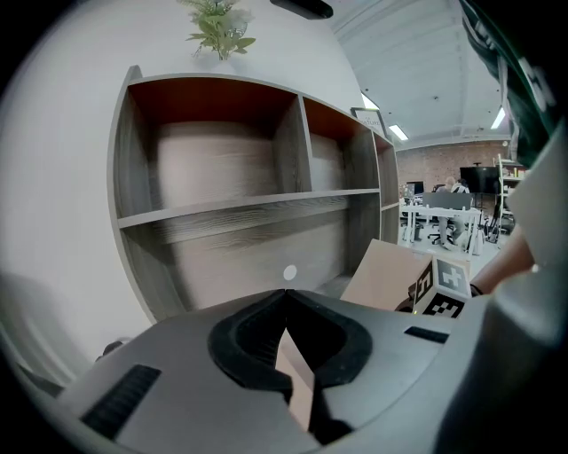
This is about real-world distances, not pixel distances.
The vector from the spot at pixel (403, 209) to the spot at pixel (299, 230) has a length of 270.4 centimetres.
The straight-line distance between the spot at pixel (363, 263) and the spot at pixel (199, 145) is 57.7 centimetres.
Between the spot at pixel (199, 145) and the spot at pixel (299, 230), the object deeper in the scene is the spot at pixel (299, 230).
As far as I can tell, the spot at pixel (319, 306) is 7.7 centimetres from the camera.
